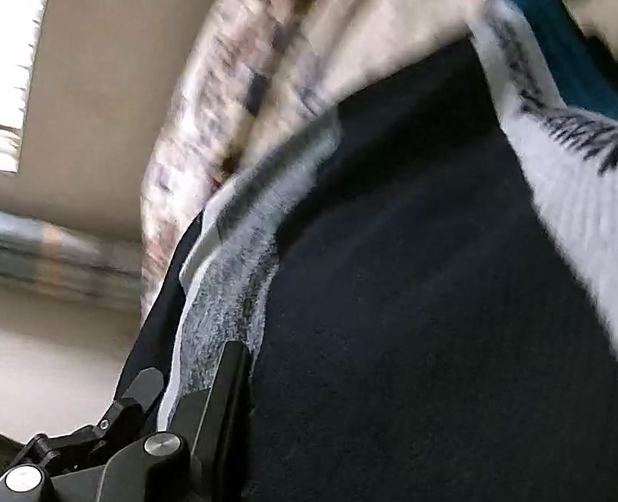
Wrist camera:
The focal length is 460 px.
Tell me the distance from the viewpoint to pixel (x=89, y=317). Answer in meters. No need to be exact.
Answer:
Roughly 1.92 m.
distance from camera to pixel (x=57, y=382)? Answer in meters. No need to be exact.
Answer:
1.68 m from the camera.
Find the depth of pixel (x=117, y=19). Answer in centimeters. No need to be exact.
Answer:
Maybe 109 cm.
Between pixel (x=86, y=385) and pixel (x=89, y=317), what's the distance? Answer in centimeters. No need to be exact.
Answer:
Approximately 33 cm.
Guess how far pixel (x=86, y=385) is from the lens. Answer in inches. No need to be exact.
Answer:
Looks like 68 in.
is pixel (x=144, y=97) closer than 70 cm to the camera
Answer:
No.
